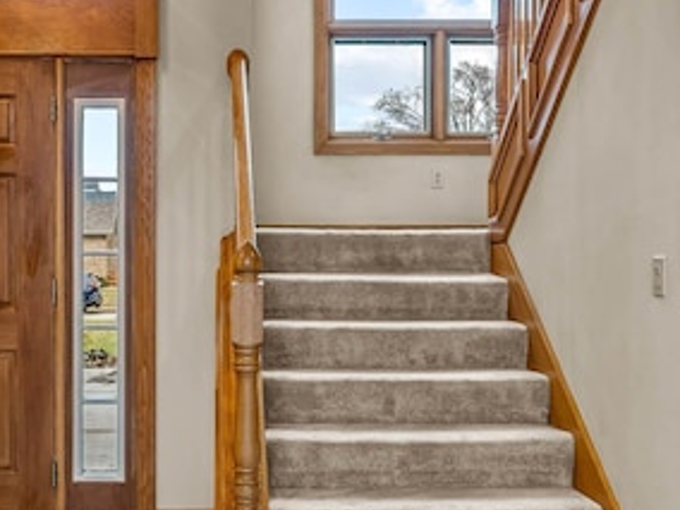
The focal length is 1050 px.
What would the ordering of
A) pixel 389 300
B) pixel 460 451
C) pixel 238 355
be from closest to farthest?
pixel 238 355, pixel 460 451, pixel 389 300

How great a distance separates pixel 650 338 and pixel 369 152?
3.12 meters

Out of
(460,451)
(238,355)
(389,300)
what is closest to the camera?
(238,355)

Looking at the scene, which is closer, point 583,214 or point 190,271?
point 583,214

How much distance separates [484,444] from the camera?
11.6 feet

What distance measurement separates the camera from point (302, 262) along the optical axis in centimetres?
459

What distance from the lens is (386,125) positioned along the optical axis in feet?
19.9

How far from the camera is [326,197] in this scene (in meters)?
5.93

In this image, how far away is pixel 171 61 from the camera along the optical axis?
4.55 meters

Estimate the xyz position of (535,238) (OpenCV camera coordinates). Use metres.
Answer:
(0.75, -0.06, 4.10)

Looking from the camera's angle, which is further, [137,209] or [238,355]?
[137,209]

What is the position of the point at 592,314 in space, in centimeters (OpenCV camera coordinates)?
(81, 19, 346)

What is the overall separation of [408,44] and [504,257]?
2.12m

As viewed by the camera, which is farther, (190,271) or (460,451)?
(190,271)

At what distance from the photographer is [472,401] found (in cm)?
378

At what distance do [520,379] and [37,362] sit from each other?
208 centimetres

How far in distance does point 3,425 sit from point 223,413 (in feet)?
5.77

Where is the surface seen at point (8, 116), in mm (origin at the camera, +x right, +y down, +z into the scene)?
(-1458, -611, 4506)

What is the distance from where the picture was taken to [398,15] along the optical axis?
6144mm

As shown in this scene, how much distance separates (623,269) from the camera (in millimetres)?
3201

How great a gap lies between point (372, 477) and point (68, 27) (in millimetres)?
2381

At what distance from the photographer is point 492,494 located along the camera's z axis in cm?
344

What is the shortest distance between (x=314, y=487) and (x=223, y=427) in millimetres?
492
